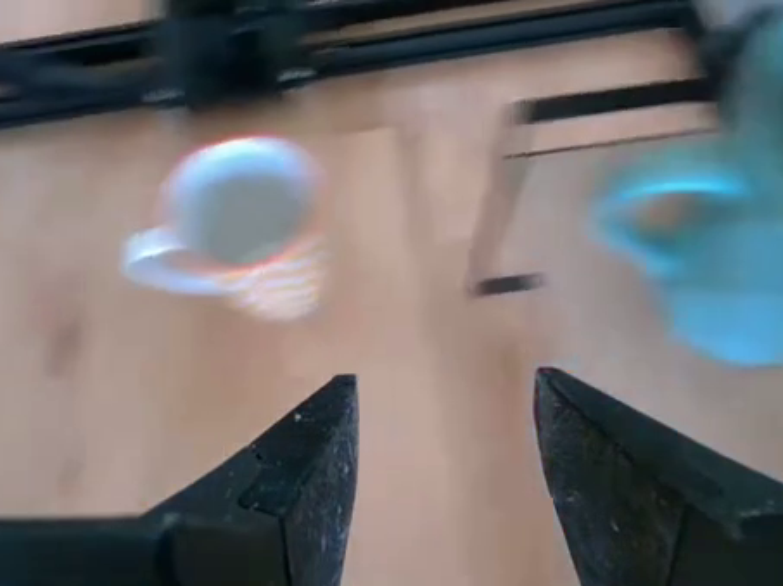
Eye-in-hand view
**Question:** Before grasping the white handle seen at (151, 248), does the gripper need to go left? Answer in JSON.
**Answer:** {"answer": true}

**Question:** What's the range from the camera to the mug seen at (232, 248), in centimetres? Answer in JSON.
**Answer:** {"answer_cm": 30.4}

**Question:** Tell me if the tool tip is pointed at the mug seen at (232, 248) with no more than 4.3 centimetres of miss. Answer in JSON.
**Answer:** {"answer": false}

